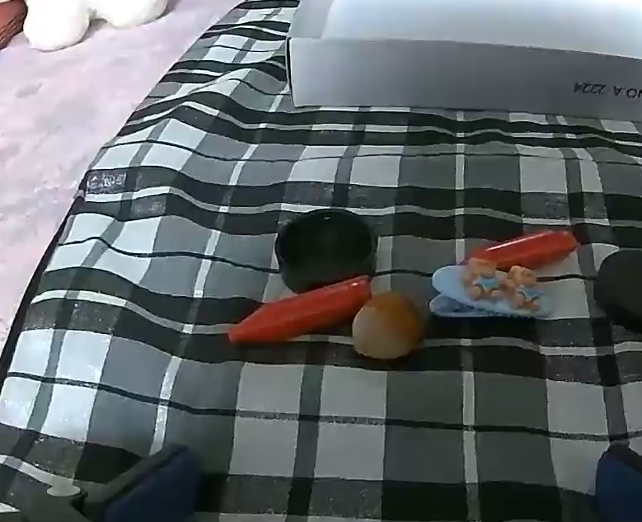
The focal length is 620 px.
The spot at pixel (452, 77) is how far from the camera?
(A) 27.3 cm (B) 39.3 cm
A

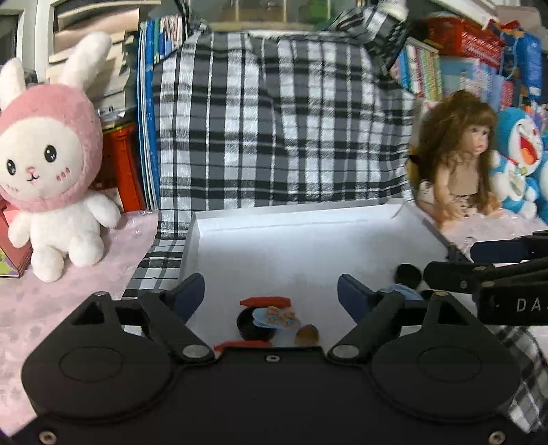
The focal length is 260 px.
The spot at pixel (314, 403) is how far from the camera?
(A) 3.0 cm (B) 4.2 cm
B

